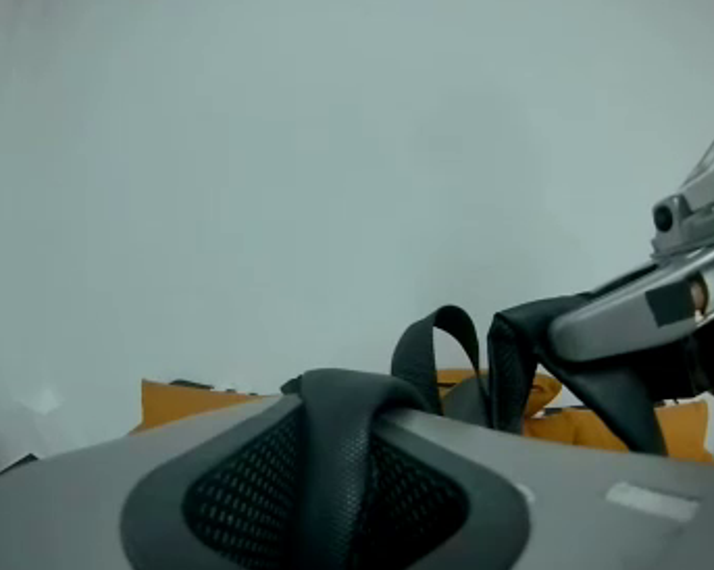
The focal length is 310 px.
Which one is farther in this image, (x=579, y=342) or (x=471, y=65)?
(x=471, y=65)

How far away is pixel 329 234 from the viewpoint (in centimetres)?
76.1

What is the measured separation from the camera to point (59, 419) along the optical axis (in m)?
0.97

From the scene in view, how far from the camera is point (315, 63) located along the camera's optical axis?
67.7cm

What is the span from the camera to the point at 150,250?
0.81m

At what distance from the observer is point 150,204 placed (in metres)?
0.78

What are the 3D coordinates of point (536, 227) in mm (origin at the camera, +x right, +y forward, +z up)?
(443, 720, 133)

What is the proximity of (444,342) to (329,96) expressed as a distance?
68.0 centimetres

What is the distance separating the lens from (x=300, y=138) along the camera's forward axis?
719 millimetres

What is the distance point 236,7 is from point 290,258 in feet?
2.46

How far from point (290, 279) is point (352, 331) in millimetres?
208

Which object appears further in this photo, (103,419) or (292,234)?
(103,419)

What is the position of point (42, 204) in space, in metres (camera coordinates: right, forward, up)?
(-1.133, 0.792, 0.264)

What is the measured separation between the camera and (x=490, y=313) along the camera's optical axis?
0.76 m

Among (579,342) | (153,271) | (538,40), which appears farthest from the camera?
(153,271)

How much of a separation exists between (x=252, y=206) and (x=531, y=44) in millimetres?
850

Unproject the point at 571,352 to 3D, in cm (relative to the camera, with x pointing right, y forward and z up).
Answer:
(10.8, 14.4, -3.6)

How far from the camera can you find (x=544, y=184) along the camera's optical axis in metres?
0.70

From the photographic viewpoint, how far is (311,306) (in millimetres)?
800

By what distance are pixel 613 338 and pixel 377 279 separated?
648 mm

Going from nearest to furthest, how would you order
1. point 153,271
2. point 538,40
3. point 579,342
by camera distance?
point 579,342, point 538,40, point 153,271

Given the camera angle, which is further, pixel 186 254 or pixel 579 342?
pixel 186 254

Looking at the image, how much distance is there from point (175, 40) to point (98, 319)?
94.4cm
